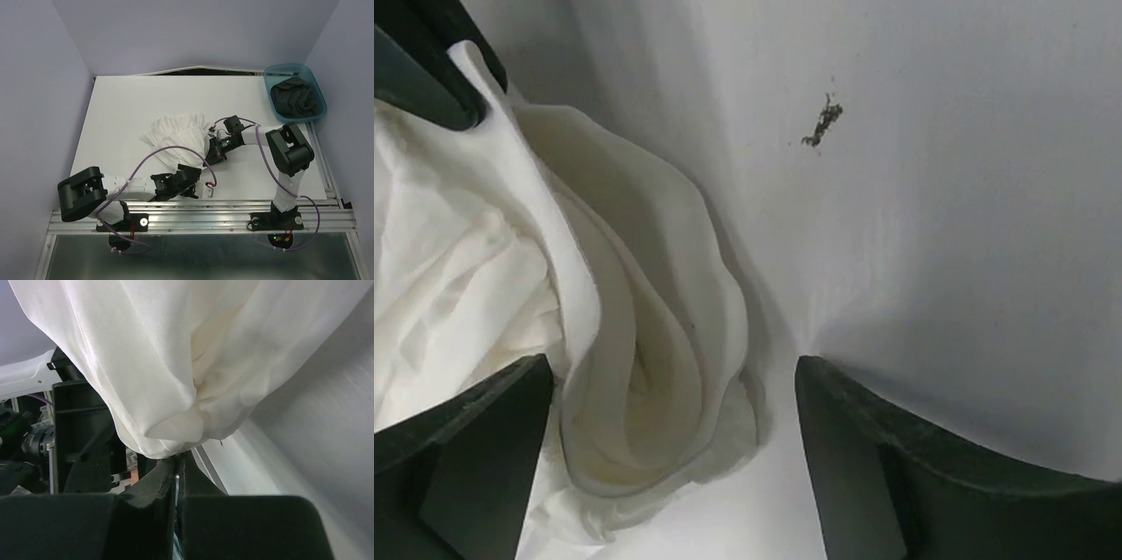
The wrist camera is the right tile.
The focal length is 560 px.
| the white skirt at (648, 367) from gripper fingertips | 2 centimeters. |
